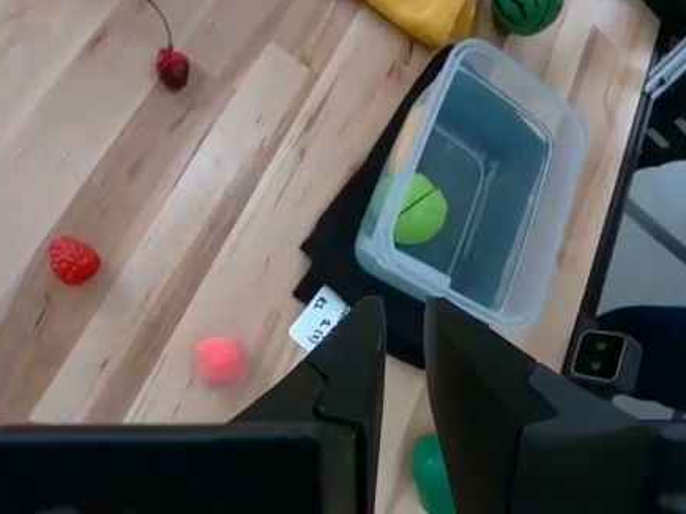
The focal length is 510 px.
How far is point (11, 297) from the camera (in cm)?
27.5
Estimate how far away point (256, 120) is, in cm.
35.5
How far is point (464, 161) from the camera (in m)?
0.428
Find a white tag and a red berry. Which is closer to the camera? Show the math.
White tag: pixel (325, 309), depth ~ 35.6 cm
Red berry: pixel (76, 262), depth ~ 27.5 cm
Comparison: 27.5 < 35.6
Answer: red berry
